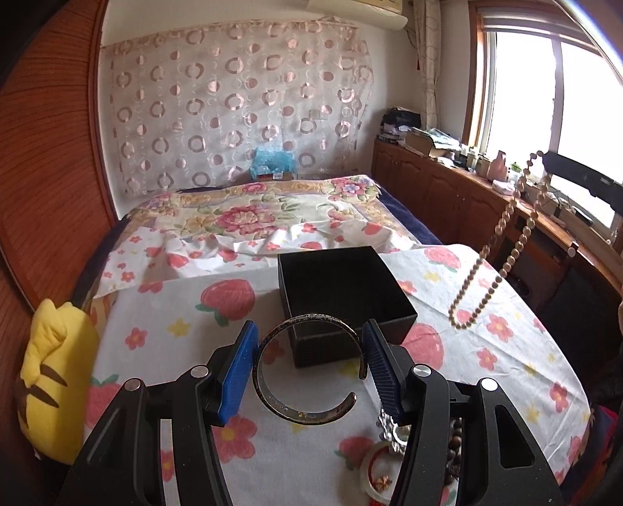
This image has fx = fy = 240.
Point <142, 181> sits 64 inches from the camera.
The estimated distance from point <282, 431> to point <166, 434> is 5 inches.
Out of point <415, 176> and point <282, 431>, closest to the camera is point <282, 431>.
Relative to the camera, point <156, 137> sits at a depth of 57 inches.
From the look of it, point <381, 462> is 6 inches from the camera.
Behind point <421, 385>, at a greater camera distance, sits point <166, 434>, by 4 inches.
Measured point to point, point <415, 176> and point <142, 181> are 90 inches apart.
